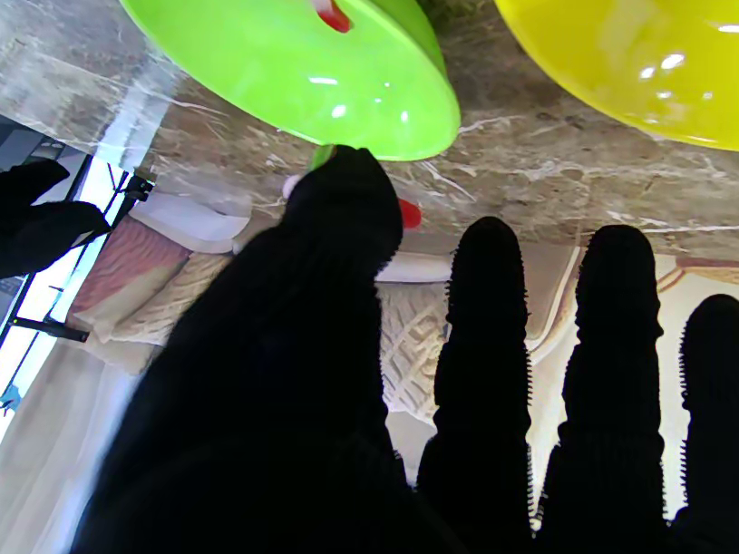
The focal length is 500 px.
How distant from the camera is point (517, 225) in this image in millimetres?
480

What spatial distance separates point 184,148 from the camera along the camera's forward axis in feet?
1.93

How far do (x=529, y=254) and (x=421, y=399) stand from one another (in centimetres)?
17.8

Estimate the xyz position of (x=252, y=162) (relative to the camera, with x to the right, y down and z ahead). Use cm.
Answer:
(-12.0, -12.2, 55.1)

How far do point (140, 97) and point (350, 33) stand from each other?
31.1cm

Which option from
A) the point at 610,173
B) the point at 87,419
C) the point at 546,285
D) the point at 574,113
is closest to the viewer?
the point at 574,113

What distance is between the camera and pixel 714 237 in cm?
35.6

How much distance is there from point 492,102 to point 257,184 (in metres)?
0.40

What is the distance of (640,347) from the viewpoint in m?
0.10

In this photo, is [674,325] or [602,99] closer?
[602,99]

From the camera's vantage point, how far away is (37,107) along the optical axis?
24.73 inches

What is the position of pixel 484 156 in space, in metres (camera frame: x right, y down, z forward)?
(0.086, -0.089, 0.358)

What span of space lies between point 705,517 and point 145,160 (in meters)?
0.74

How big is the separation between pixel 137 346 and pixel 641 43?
0.83 metres

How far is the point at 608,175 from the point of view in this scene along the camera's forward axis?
320mm

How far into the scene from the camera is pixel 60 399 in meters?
0.87

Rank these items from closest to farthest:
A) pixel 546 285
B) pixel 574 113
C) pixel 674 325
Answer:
pixel 574 113
pixel 674 325
pixel 546 285

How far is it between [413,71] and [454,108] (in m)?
0.02

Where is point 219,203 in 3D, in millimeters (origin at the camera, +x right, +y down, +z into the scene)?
(-227, -115, 816)

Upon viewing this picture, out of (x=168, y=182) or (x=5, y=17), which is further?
(x=168, y=182)

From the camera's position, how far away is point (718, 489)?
0.285ft

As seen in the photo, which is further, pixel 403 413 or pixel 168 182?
pixel 168 182

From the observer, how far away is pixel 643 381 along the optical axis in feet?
0.33
